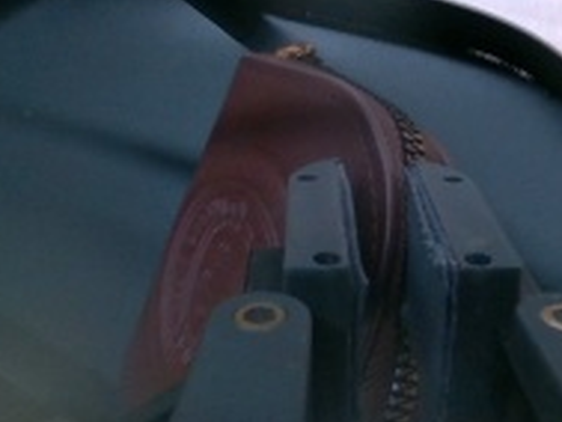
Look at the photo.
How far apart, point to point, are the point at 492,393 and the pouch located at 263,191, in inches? Roughly 3.6 in.
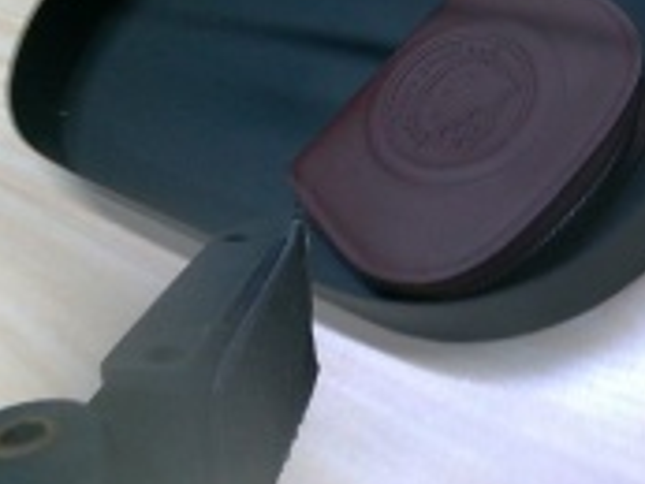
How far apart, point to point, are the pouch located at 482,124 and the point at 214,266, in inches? Roughly 5.9 in.
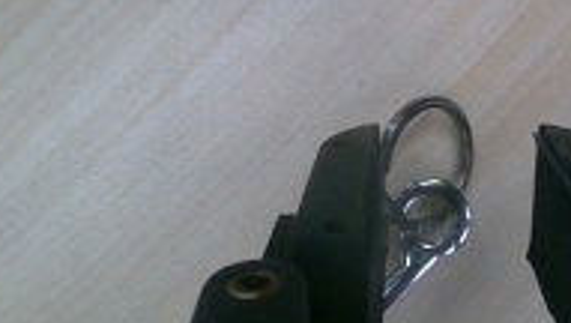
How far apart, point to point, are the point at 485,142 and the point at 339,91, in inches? Roughly 1.5 in.
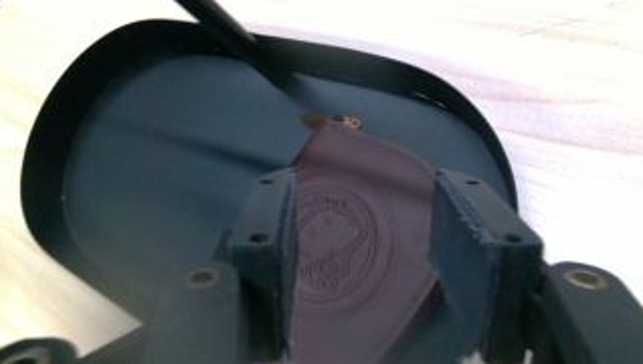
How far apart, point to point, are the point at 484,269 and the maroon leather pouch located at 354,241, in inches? Roughly 4.0 in.
